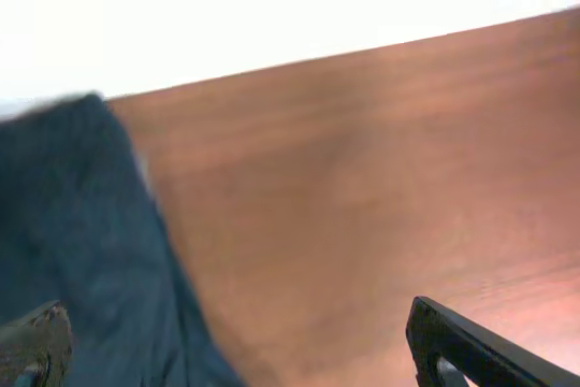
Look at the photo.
Q1. Tell me how far into the scene the shorts at (25, 237) sits, measured from the camera. (in millimeters) A rough figure will do. Reply in plain English.
A1. That's 352 millimetres.

Q2. How far should the hand move laterally to line up with the shorts at (25, 237) (millimeters)? A rough figure will do. Reply in plain English.
A2. My estimate is 220 millimetres left.

